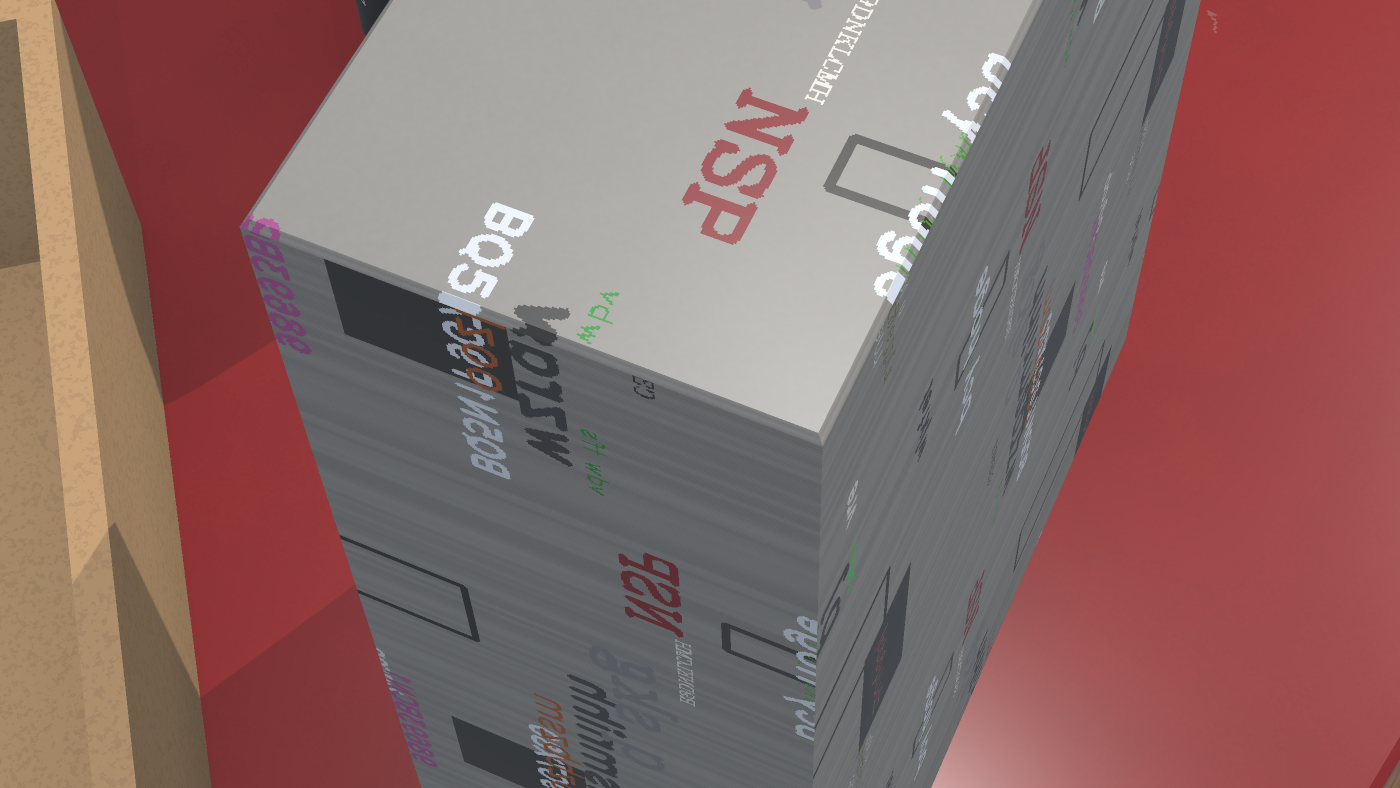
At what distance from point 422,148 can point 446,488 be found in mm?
45

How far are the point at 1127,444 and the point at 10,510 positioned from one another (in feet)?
0.701

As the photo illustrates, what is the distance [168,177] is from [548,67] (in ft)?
0.910

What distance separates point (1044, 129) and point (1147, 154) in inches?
4.71

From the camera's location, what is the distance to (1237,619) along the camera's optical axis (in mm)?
459

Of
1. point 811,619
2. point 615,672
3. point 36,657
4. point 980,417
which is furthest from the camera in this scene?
point 36,657

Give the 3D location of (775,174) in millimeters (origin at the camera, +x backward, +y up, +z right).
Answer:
(-249, 22, 8)

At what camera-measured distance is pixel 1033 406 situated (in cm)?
38.3

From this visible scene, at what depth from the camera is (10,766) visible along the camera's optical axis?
447 millimetres

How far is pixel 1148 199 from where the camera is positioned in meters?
0.435

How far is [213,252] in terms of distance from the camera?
1.664ft

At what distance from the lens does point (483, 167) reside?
251 millimetres

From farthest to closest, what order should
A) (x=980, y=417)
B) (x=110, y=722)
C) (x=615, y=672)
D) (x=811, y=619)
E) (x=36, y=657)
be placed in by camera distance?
1. (x=36, y=657)
2. (x=110, y=722)
3. (x=980, y=417)
4. (x=615, y=672)
5. (x=811, y=619)

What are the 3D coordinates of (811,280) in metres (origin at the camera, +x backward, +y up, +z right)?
(-0.243, 0.011, 0.011)

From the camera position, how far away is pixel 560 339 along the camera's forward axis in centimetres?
24.0

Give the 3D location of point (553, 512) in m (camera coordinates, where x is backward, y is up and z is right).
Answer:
(-0.272, -0.013, -0.016)

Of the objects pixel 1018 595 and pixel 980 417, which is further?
pixel 1018 595

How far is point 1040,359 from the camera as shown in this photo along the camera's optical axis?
1.214ft

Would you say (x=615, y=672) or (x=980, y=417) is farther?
(x=980, y=417)

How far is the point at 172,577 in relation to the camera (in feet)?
1.482

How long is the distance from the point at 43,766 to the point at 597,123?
0.790ft

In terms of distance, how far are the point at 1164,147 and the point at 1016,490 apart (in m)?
0.071

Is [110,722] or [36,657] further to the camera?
[36,657]
